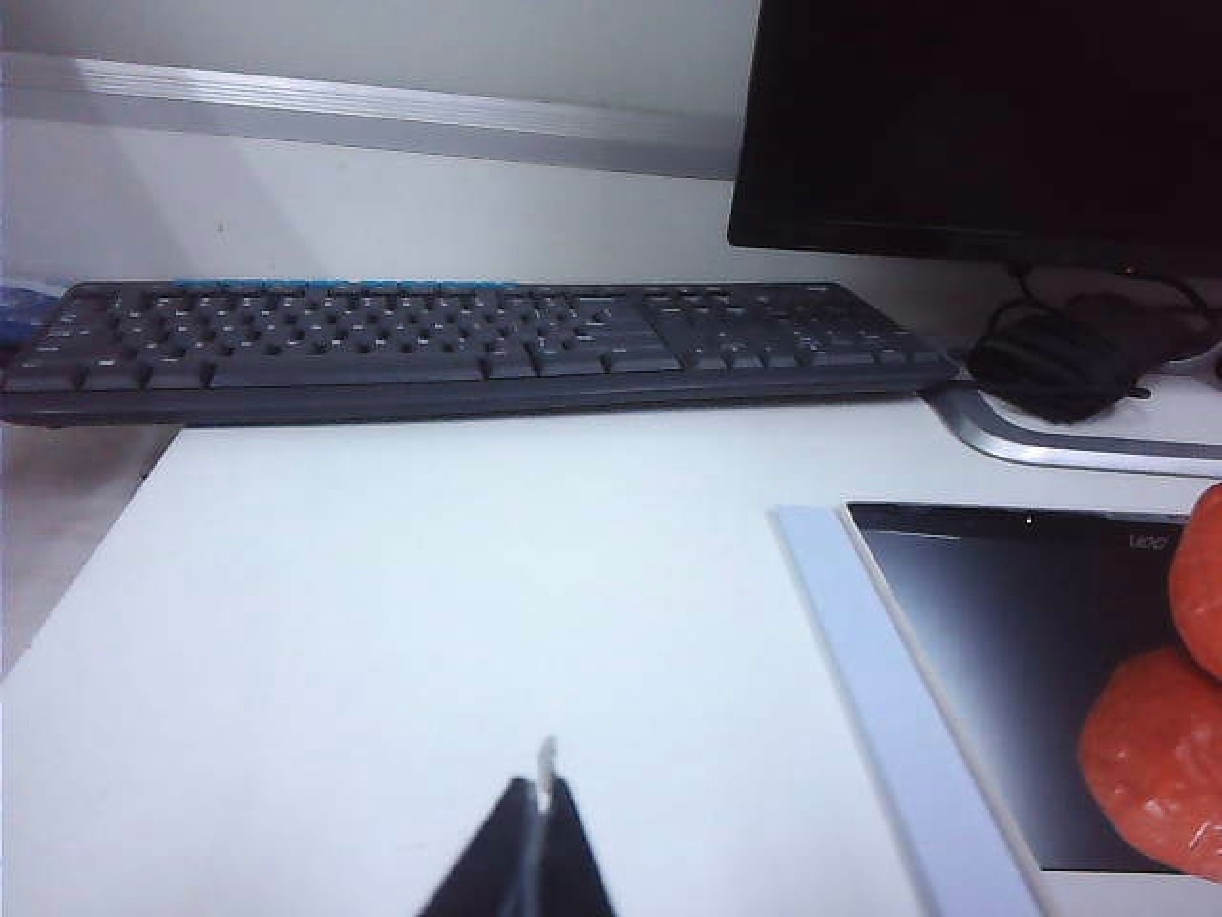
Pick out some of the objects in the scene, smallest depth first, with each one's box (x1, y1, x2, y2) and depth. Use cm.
- black tablet: [850, 502, 1182, 873]; 30.2 cm
- black keyboard: [0, 281, 955, 426]; 38.1 cm
- black monitor: [729, 0, 1222, 275]; 38.7 cm
- black cable bundle: [966, 266, 1216, 422]; 44.9 cm
- blue plastic object: [0, 281, 63, 348]; 49.9 cm

